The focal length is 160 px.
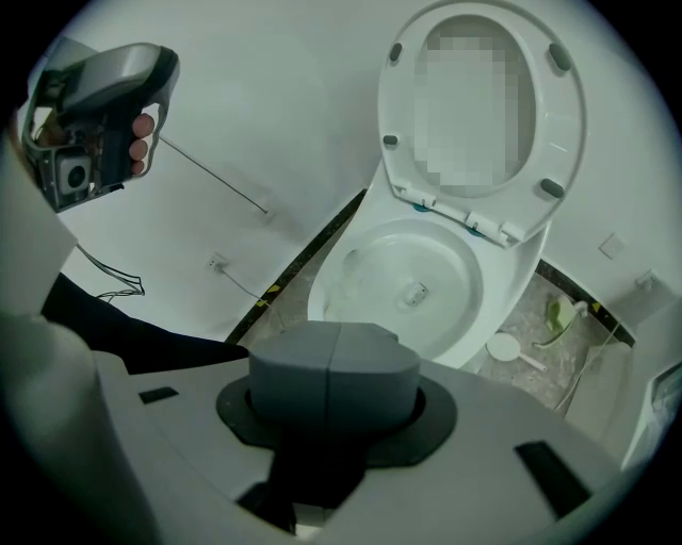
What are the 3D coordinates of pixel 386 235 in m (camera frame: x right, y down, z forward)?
(0.127, -0.098, 0.436)

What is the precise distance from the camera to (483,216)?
245 millimetres

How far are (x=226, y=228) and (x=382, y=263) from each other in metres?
0.644

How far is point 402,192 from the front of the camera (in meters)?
0.362

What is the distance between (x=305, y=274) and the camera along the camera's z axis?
92.8cm

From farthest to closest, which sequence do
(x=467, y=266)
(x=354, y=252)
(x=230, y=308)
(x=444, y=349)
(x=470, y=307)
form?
1. (x=230, y=308)
2. (x=354, y=252)
3. (x=467, y=266)
4. (x=470, y=307)
5. (x=444, y=349)

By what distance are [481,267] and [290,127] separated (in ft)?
2.814

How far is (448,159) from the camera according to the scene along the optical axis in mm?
243

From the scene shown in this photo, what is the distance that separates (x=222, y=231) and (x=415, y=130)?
29.37 inches

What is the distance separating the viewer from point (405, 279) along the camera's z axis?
0.500 metres

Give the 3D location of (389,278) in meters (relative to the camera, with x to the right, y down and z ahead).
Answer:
(0.149, 0.023, 0.480)

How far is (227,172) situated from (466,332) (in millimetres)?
862

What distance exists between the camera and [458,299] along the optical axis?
12.73 inches

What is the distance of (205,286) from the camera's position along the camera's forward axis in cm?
61.8

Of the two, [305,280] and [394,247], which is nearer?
[394,247]

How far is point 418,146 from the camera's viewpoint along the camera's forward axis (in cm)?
26.0

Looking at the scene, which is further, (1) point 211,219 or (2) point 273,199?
(2) point 273,199

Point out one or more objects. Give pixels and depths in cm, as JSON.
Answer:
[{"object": "bowl", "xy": [410, 282], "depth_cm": 51.3}]
